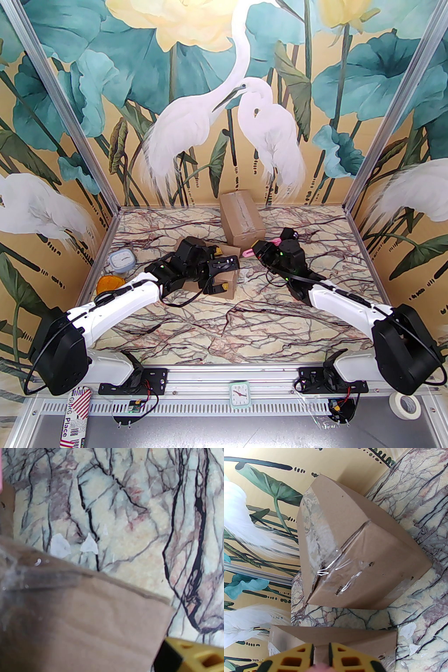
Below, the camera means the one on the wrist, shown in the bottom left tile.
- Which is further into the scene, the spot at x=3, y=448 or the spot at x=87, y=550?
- The spot at x=3, y=448.
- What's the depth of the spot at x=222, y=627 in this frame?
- 8.8 inches.
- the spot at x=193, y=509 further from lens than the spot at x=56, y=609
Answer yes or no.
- Yes.
